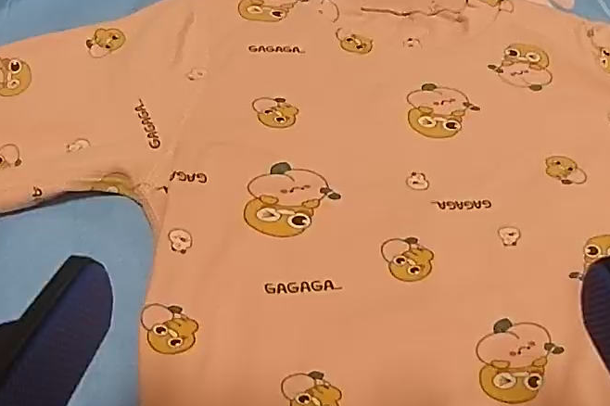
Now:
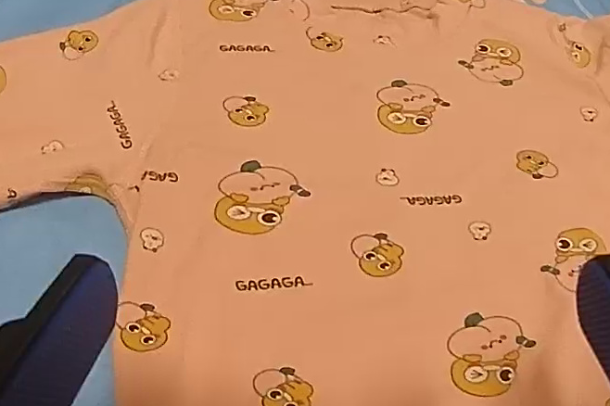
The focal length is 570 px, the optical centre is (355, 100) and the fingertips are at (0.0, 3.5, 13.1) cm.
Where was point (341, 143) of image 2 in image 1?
[371, 146]
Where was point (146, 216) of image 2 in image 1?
[174, 217]
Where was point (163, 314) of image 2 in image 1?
[191, 317]
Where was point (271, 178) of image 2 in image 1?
[301, 180]
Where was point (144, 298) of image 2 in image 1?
[171, 300]
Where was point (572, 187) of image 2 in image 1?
[600, 193]
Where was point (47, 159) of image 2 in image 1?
[73, 158]
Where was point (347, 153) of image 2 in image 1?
[376, 156]
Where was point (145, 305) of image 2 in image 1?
[172, 307]
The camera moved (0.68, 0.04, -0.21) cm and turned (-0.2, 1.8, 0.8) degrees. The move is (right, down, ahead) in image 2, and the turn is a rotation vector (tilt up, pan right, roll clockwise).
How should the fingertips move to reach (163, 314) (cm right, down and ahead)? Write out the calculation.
Match in image 1: (191, 317)
Lens distortion: too large to triangulate
Estimated depth ≈ 22.8 cm
Right of the camera ≈ -8.4 cm
Down from the camera ≈ 9.4 cm
From the fingertips = (right, down, depth) - fingertips = (-8.4, 9.4, 22.8) - (0.0, 3.5, 13.1) = (-8.4, 5.9, 9.7) cm
Between the fingers? no
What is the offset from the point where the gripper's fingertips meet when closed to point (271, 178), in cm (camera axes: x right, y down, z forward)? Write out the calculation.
Match in image 1: (301, 180)
Lens distortion: small
With the camera's turn undone = (301, 180) rotated by (0.2, -1.8, -0.8) degrees = (284, 179)
Shift in x = 284 - 271 = 13 px
Pixels from centre = 284 - 355 = -71 px
Depth = (focal length · move right - pixels from centre · move ahead) / shift = (570 · 0.68 - (-71) · (-0.21)) / 13 = (387.6 - 14.91) / 13 = 372.69 / 13 = 28.7 cm
Right of the camera = (x - centre x) · depth / focal length = (271 - 355) · 28.7 / 570 = -4.2 cm
Down from the camera = (y - centre y) · depth / focal length = (178 - 100) · 28.7 / 570 = 3.9 cm
From the fingertips = (right, down, depth) - fingertips = (-4.2, 3.9, 28.7) - (0.0, 3.5, 13.1) = (-4.2, 0.4, 15.6) cm
Between the fingers? no
